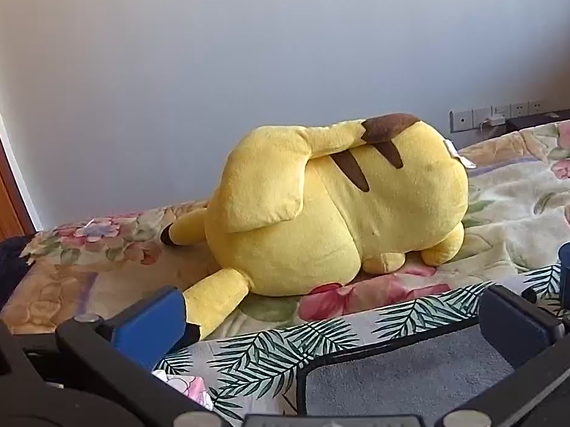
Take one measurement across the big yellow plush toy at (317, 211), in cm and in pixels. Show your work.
True span ≈ 22.9 cm
Edge pixels: (292, 126), (340, 284)
Apparent span = √((340 − 292)² + (284 − 126)²) = 165 px
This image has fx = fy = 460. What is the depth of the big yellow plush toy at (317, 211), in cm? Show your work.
Depth = focal length × true span ÷ apparent span = 460 × 22.9 ÷ 165 = 63.8 cm
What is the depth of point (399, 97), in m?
1.63
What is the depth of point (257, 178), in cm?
57.3
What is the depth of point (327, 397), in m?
0.42
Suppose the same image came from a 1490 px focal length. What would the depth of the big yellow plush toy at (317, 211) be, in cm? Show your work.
Depth = focal length × true span ÷ apparent span = 1490 × 22.9 ÷ 165 = 206.8 cm
